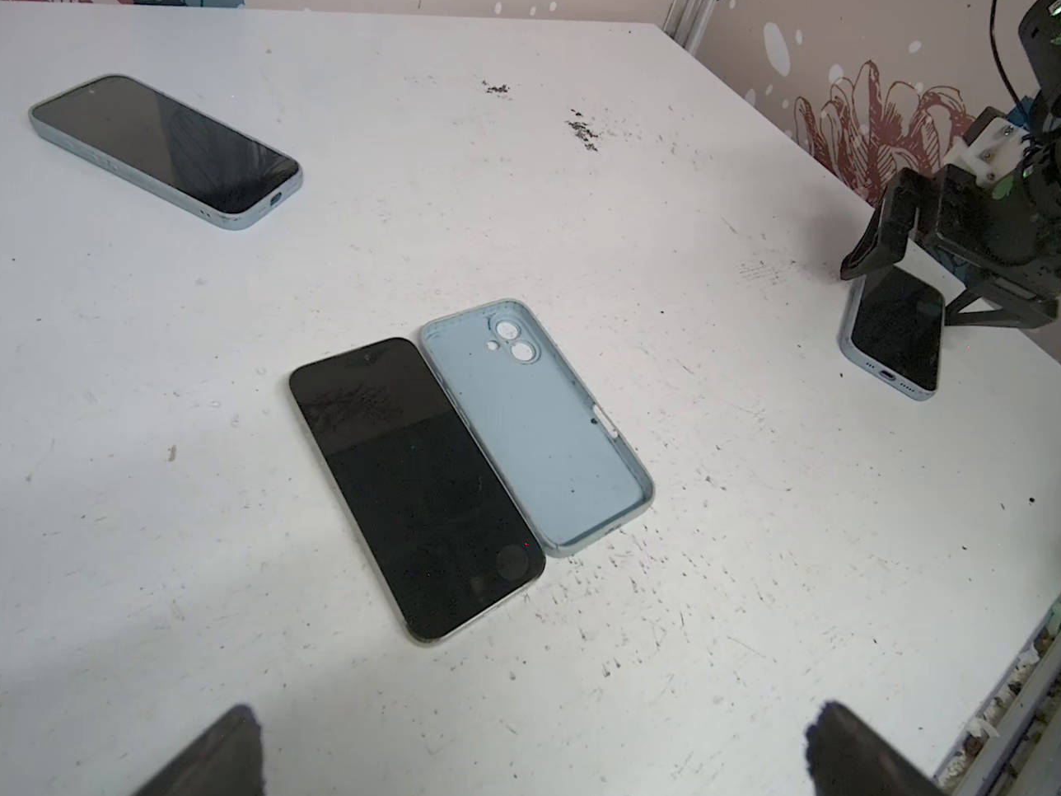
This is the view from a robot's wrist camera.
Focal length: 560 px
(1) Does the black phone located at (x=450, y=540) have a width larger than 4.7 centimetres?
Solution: Yep
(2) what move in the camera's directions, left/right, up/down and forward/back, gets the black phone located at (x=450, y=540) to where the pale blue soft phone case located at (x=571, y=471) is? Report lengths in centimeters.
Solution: right 5.9, up 2.5 and forward 4.4
